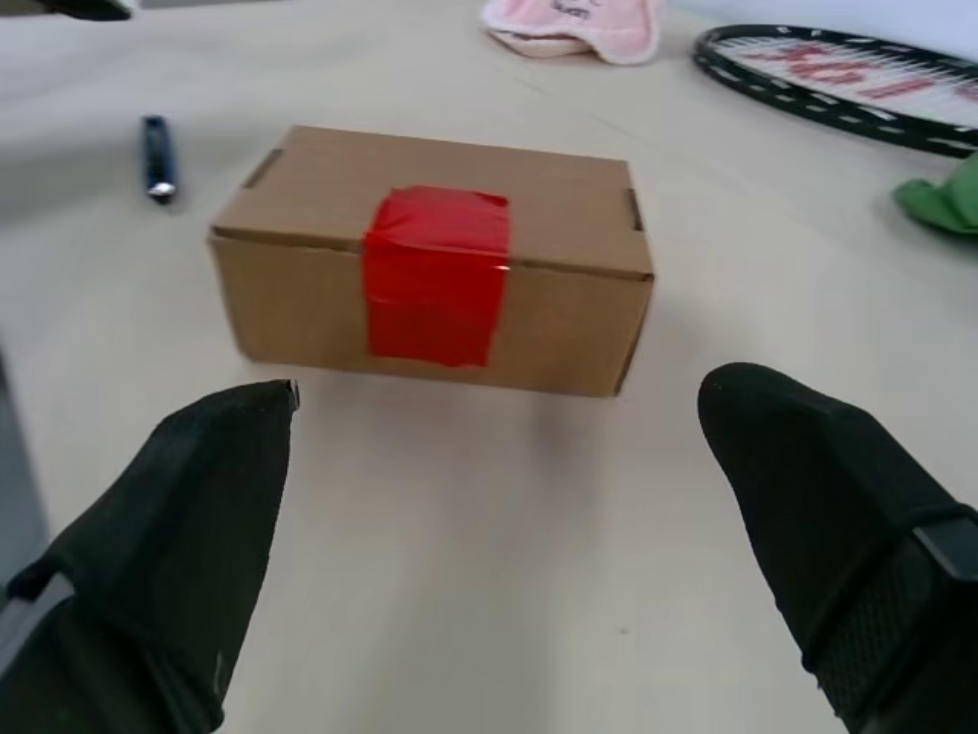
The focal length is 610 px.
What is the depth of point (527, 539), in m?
0.177
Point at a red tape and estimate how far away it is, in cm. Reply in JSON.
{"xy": [436, 243], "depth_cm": 18.4}
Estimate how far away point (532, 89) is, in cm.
48.9
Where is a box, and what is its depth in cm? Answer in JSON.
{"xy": [286, 243], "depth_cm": 19.0}
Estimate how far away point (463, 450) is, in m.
0.200
